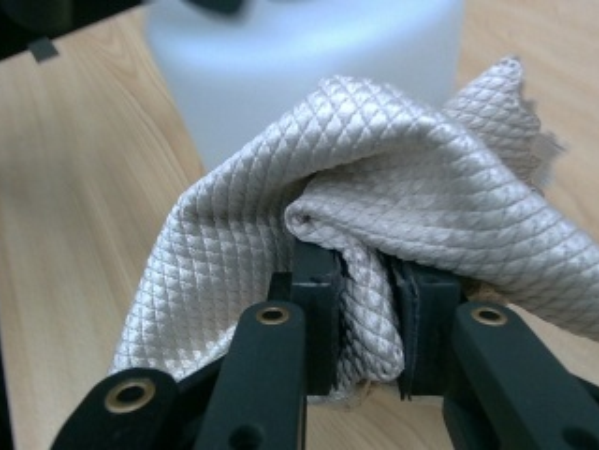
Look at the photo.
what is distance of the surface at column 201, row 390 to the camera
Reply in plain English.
I'd say 68 millimeters.
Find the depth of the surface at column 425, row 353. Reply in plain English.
It's 76 millimeters away.
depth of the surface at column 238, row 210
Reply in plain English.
It's about 90 millimeters away.
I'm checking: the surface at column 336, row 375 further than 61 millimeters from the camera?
yes
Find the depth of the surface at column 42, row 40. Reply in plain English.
420 millimeters from the camera.
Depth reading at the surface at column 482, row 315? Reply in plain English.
Roughly 70 millimeters from the viewpoint.
